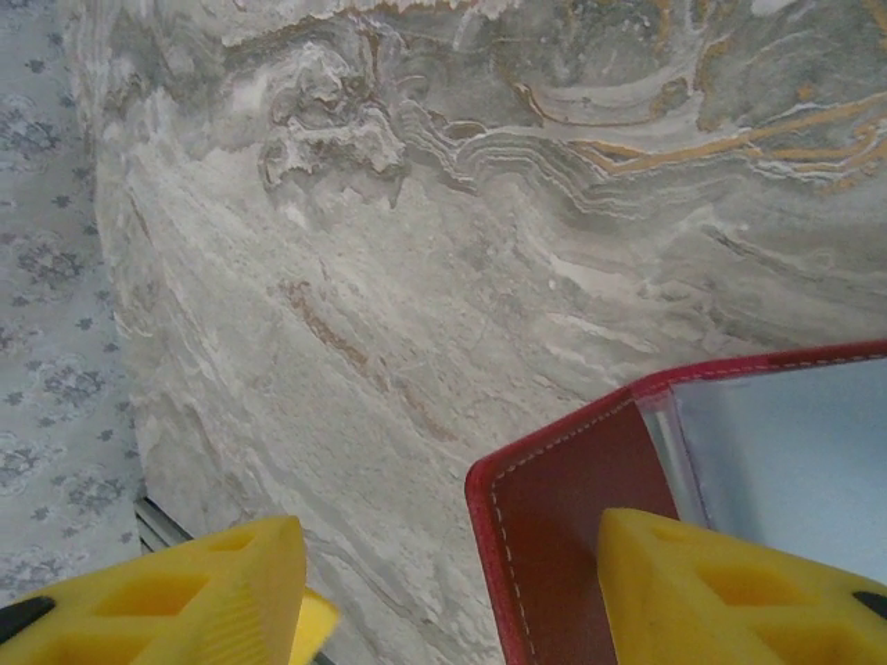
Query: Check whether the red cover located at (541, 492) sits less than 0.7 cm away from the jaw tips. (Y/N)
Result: N
